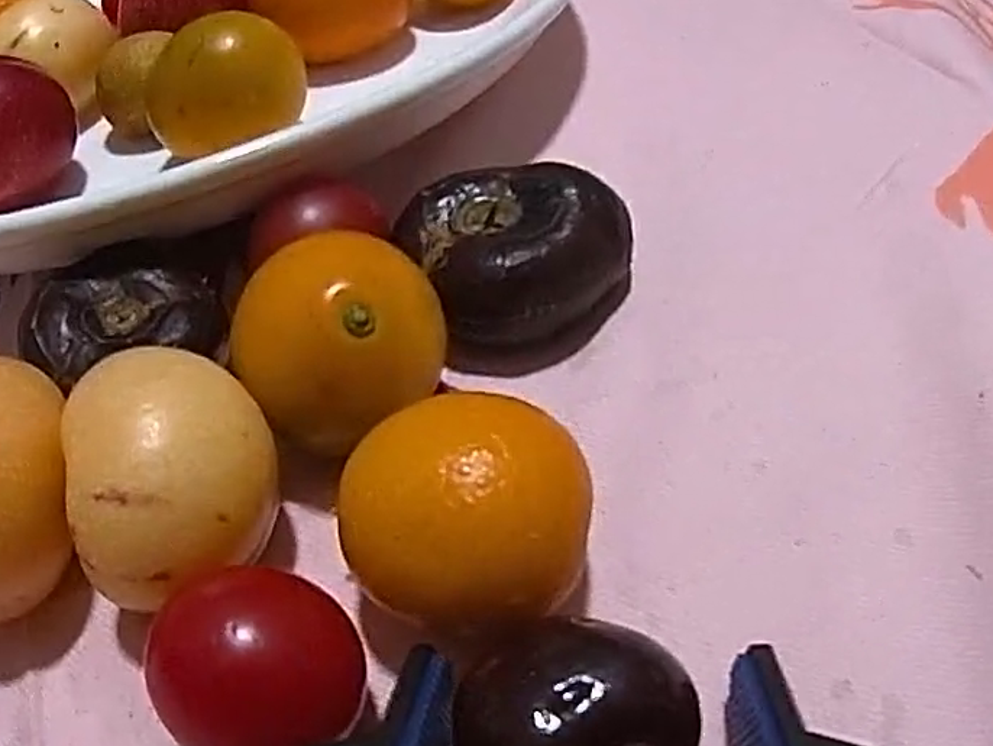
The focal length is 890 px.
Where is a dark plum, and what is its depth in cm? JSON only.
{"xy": [575, 729], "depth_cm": 10.3}
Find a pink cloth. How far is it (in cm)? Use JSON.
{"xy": [890, 225], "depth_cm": 19.3}
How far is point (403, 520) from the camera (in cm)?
11.5
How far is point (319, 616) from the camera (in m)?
0.11
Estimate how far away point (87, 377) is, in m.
0.12
